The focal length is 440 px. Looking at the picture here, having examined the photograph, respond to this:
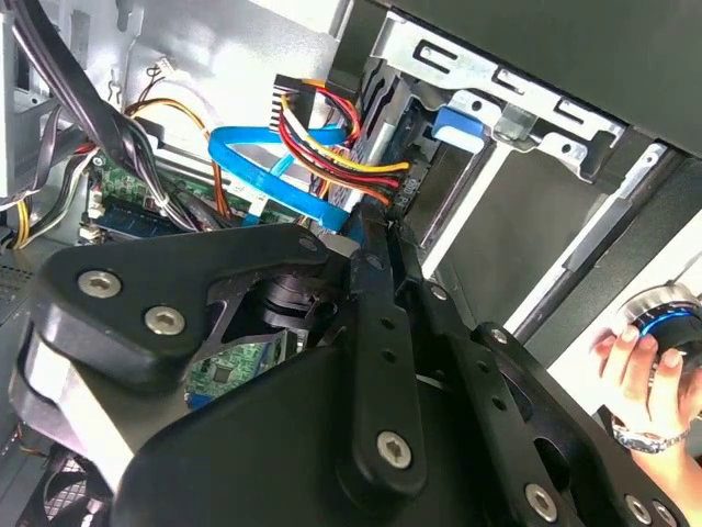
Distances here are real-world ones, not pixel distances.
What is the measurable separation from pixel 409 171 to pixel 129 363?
108mm

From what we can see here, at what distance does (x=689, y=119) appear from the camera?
12.7 centimetres

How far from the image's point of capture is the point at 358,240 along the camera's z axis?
136 mm

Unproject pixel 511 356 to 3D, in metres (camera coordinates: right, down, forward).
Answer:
(0.042, 0.024, 0.111)

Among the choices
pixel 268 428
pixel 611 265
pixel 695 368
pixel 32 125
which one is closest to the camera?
pixel 268 428

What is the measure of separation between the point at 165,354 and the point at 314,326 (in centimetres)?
5.4

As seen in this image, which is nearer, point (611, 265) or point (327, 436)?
point (327, 436)

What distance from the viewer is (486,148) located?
0.504 feet

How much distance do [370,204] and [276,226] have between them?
0.194 ft

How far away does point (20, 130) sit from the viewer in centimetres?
20.3

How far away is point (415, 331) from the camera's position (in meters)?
0.119

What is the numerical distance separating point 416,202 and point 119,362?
0.121 m

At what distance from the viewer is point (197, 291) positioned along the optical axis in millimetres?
79

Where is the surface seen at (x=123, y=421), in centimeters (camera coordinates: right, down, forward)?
(-3.3, 2.3, 6.3)

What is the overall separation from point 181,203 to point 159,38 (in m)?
0.107

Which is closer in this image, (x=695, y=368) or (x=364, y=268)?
(x=364, y=268)

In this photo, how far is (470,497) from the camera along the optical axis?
0.070 meters

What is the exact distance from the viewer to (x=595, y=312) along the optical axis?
0.168m

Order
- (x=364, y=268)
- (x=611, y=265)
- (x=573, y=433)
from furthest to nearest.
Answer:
(x=611, y=265) → (x=364, y=268) → (x=573, y=433)

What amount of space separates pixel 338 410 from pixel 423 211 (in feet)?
0.350

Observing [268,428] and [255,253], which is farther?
[255,253]

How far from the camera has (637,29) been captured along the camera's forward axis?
0.113 metres

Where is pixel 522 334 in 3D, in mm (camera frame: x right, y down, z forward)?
(71, 30, 178)
